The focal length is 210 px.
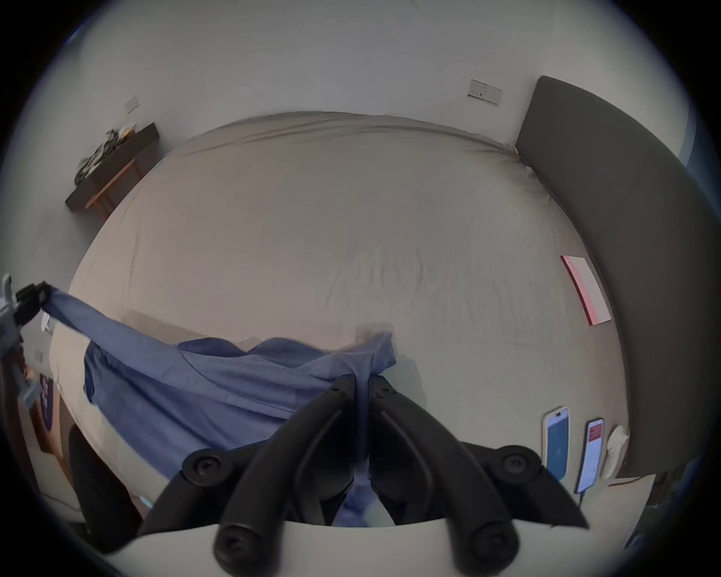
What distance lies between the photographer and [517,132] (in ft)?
2.423

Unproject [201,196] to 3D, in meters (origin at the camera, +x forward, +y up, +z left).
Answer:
(0.476, 0.270, 0.464)

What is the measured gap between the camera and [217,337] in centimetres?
28.4

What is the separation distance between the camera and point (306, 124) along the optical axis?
732 mm

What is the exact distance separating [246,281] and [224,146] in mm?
794

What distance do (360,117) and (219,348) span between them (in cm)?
105.9

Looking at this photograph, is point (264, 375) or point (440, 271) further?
point (440, 271)

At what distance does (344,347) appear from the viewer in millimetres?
291

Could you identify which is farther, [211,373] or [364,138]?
[364,138]

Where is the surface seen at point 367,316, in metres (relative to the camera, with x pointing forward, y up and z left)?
(0.316, -0.041, -0.011)

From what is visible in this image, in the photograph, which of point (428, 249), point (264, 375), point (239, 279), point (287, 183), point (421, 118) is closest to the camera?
point (264, 375)

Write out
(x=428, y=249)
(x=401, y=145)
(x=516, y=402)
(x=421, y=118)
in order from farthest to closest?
1. (x=421, y=118)
2. (x=401, y=145)
3. (x=428, y=249)
4. (x=516, y=402)

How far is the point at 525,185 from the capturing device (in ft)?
1.938

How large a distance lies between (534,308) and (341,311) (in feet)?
1.236

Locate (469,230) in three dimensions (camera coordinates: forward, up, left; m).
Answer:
(0.424, 0.131, -0.243)

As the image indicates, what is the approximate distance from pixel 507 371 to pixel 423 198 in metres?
0.409

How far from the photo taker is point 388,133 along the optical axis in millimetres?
695

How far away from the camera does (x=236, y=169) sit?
0.546 meters

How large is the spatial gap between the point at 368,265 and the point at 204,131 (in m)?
1.441

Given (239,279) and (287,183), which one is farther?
(287,183)

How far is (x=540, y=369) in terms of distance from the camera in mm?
273

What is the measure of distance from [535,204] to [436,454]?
2.675ft

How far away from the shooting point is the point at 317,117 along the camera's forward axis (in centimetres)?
78.5
